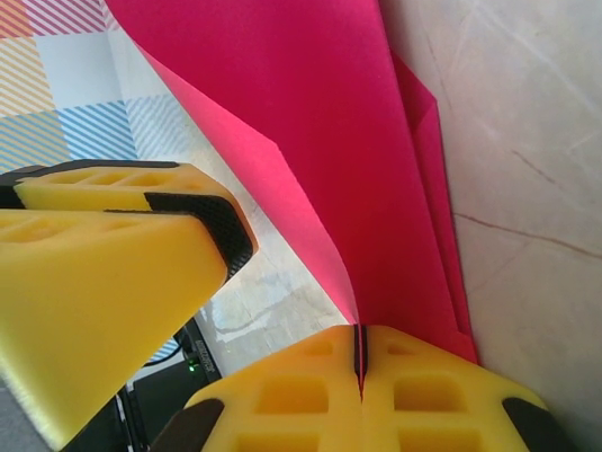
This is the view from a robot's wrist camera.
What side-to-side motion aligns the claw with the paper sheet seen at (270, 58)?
Something like 18 mm left.
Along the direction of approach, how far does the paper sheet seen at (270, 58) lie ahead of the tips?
22 mm in the pointing direction.
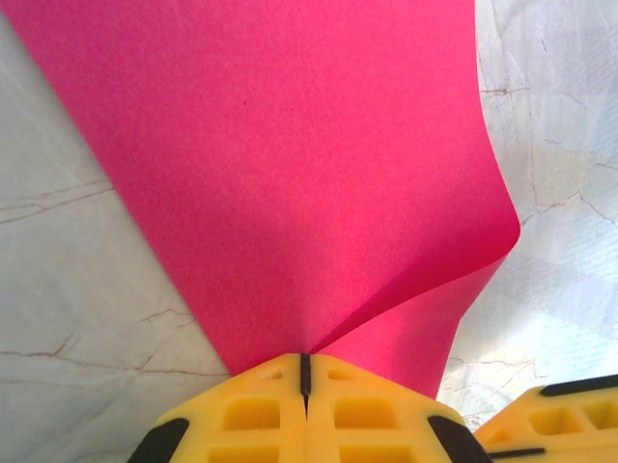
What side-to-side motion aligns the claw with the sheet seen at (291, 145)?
Something like 3 mm left.
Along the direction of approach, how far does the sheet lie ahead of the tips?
8 mm in the pointing direction.
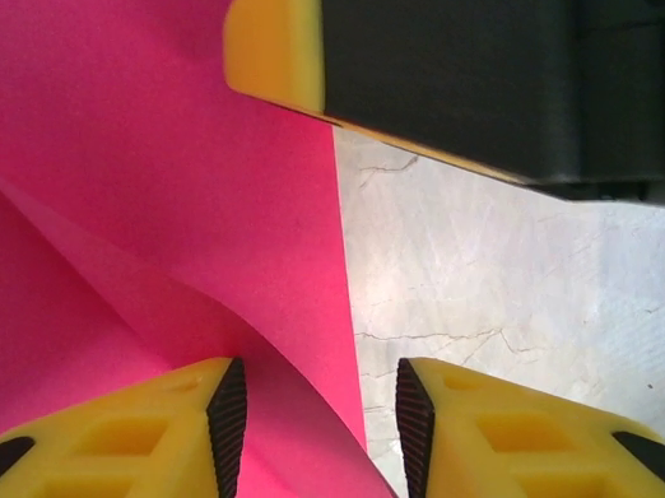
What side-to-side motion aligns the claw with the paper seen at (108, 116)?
Something like 43 mm left.
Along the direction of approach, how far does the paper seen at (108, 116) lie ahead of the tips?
31 mm in the pointing direction.
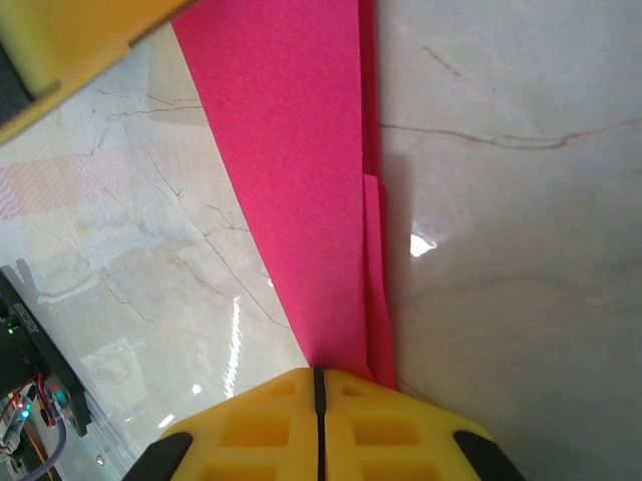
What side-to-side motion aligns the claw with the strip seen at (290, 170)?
Something like 6 mm left.
